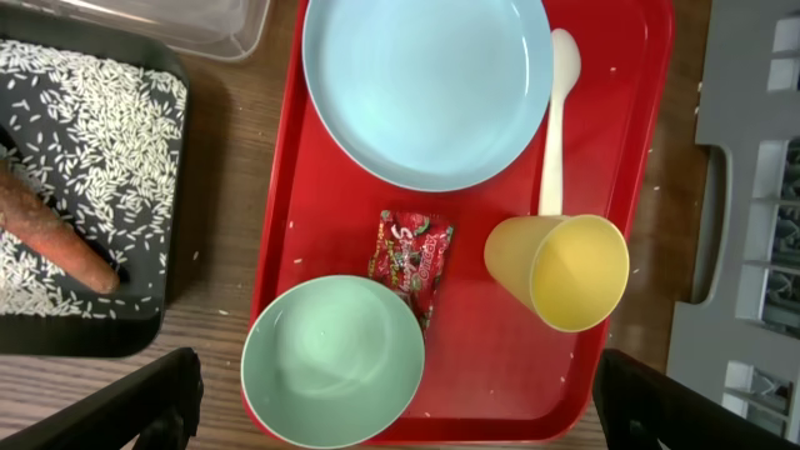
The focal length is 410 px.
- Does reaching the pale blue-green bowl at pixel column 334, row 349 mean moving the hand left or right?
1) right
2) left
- 2) left
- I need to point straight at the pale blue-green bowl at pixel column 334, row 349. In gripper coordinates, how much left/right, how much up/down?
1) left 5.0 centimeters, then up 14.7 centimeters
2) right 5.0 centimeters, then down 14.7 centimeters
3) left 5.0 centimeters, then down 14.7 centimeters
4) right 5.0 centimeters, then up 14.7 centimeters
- 3) left 5.0 centimeters, then down 14.7 centimeters
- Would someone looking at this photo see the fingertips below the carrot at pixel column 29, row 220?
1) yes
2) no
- 1) yes
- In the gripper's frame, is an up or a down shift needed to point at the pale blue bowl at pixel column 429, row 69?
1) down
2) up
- 2) up
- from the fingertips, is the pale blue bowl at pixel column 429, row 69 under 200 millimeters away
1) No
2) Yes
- 1) No
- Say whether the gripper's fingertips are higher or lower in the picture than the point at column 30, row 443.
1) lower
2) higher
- 2) higher
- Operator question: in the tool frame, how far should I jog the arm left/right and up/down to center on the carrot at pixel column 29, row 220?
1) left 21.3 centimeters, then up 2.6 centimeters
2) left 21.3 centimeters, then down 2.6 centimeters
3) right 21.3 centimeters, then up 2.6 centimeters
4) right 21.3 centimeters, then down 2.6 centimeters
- 2) left 21.3 centimeters, then down 2.6 centimeters
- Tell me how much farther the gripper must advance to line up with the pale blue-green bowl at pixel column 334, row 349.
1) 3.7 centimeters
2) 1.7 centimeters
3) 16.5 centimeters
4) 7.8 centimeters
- 3) 16.5 centimeters
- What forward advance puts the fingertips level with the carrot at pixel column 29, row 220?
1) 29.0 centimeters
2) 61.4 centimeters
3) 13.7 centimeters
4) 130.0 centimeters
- 3) 13.7 centimeters
